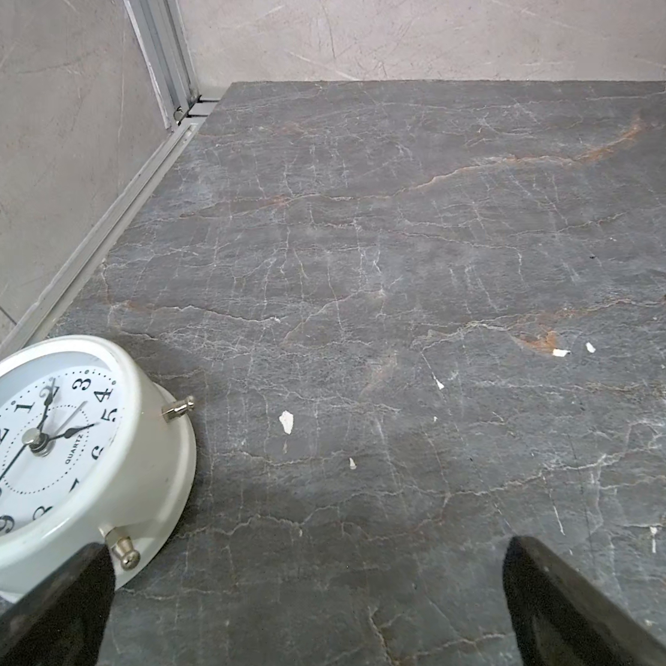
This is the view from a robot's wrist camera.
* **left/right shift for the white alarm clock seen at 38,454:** Left: 9.3 cm.
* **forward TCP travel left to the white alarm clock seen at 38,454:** 4.9 cm.
